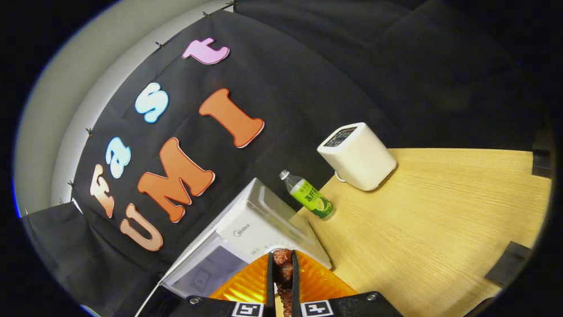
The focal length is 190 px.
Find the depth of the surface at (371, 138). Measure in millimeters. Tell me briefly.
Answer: It's 385mm away.
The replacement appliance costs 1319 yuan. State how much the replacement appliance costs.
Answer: The replacement appliance costs 1319 yuan.
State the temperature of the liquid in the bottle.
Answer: I can't tell the temperature of the liquid from a photo.
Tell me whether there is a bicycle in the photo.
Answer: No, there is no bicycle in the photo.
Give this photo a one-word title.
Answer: Tabletop
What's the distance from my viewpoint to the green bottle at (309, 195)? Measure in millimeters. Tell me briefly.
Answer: That's 470mm.
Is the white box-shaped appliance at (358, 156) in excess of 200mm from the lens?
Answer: Yes
